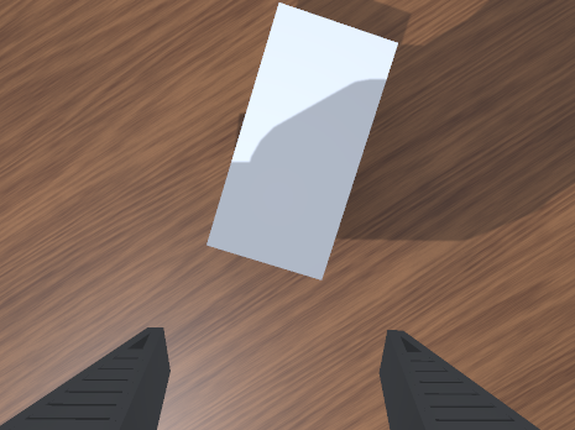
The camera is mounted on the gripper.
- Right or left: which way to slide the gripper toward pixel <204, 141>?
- My answer: left.
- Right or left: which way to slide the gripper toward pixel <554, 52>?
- My answer: right.
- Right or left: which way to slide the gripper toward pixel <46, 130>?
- My answer: left.
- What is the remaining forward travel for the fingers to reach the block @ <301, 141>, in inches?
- That'd be 2.4 in.
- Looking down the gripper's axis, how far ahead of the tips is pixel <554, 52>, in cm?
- 10.7 cm more.
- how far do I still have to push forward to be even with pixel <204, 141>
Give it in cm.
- Roughly 9.0 cm.
